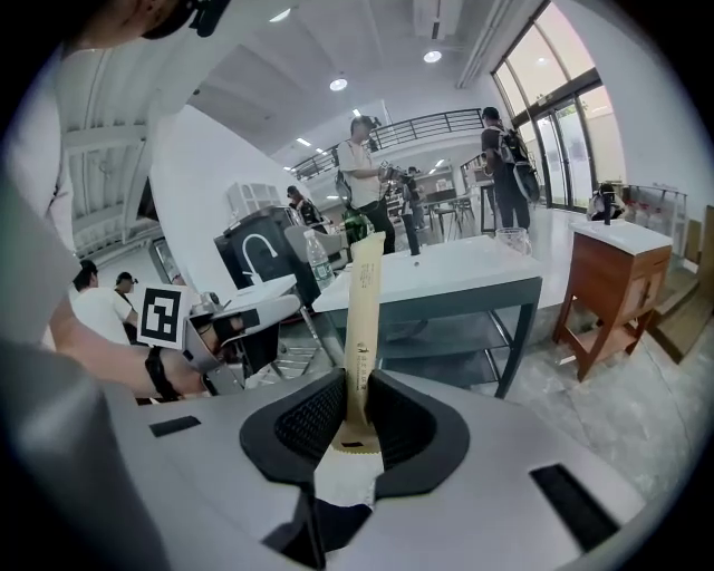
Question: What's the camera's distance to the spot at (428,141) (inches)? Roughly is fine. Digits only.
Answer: 151

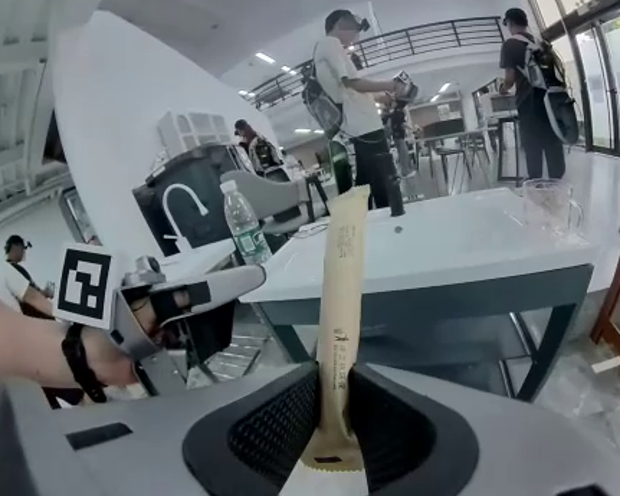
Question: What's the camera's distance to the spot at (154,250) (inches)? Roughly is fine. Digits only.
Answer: 49

